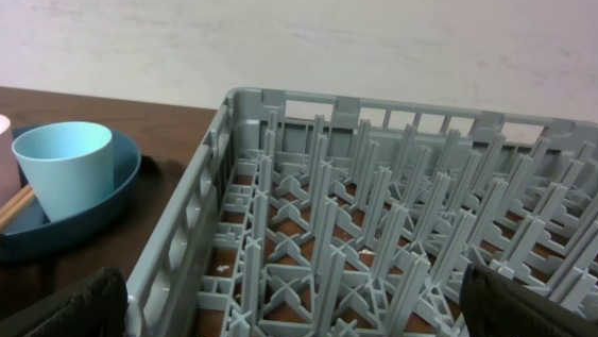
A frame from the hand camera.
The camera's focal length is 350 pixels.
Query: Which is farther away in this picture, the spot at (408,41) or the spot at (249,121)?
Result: the spot at (408,41)
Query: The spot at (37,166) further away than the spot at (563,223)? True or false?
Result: false
